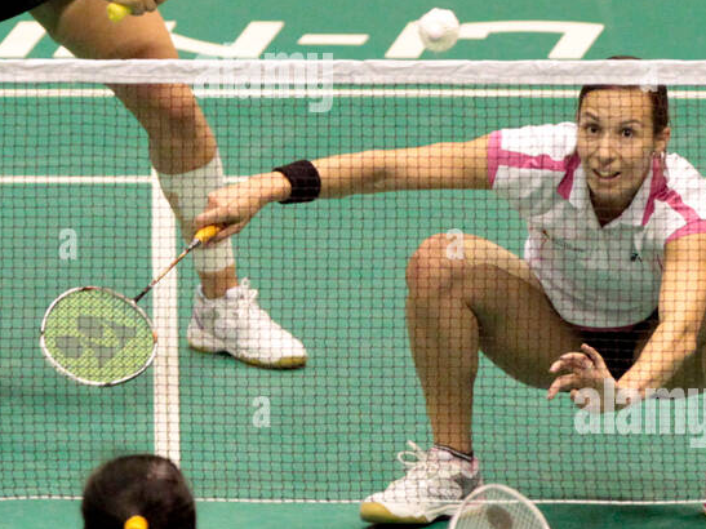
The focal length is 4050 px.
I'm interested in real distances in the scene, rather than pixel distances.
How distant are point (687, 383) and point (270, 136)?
505cm

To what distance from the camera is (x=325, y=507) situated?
349 inches

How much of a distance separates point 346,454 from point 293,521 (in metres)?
0.71

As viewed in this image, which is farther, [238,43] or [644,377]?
[238,43]

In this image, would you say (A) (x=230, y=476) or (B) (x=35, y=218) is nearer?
(A) (x=230, y=476)

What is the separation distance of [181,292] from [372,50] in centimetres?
360

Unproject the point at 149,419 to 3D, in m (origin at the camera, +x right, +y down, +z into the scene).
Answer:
(-0.49, 0.37, 9.76)

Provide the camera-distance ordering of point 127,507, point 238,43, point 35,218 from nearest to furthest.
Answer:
point 127,507, point 35,218, point 238,43

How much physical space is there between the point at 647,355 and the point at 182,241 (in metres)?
3.80

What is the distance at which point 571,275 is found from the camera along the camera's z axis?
860 cm

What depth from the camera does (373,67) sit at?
841 cm

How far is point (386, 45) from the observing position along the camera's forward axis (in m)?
14.8

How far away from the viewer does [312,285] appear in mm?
11250

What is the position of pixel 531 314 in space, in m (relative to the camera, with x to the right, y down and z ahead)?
(0.38, 0.11, 8.59)

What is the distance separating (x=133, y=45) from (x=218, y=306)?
2.85 feet

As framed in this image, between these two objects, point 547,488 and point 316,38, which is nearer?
point 547,488

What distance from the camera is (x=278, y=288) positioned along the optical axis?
11.1 m

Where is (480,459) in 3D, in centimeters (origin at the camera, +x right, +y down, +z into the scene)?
(29, 44, 922)

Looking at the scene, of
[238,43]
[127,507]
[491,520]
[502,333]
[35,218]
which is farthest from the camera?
[238,43]

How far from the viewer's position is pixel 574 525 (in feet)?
28.3

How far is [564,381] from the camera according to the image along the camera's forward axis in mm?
7380

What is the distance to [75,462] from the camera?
30.7 ft

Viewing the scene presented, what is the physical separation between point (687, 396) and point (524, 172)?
795mm
